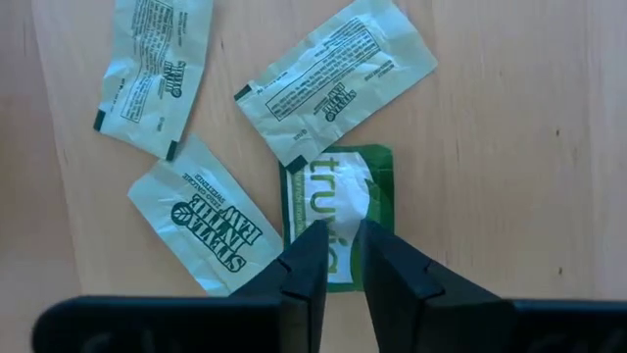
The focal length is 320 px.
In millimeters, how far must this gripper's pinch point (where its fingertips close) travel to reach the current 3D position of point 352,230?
3

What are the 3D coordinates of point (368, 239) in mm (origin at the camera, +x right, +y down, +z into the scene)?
(15, 18, 93)

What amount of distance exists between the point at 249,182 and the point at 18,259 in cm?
10.3

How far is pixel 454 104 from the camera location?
0.10 metres

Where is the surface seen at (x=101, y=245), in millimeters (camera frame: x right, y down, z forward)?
(-85, 26, 124)

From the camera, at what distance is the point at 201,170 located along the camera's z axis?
0.383 ft

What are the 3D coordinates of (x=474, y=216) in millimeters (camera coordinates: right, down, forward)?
(54, 12, 107)

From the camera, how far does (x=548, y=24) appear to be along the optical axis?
0.328 feet

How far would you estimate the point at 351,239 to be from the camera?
0.11 m

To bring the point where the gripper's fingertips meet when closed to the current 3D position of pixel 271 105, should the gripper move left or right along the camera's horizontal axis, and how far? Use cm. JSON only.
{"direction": "left", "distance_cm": 2.6}

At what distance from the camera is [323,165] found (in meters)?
0.11

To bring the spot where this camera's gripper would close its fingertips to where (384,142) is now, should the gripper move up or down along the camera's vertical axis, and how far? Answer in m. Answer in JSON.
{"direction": "up", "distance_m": 0.032}

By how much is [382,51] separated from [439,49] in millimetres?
19

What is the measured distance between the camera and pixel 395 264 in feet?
0.24

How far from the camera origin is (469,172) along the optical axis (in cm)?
10.6

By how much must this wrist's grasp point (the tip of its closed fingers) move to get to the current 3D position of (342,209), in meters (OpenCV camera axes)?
(-0.001, -0.009, 0.001)

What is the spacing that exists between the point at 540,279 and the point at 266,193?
0.323ft

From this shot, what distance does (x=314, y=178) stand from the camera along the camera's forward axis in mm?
111

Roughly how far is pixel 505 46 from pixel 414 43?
0.03 m

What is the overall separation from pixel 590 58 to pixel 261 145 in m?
0.11

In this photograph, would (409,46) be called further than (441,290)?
Yes

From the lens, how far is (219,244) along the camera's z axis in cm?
11.8

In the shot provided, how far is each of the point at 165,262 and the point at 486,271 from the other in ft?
0.39
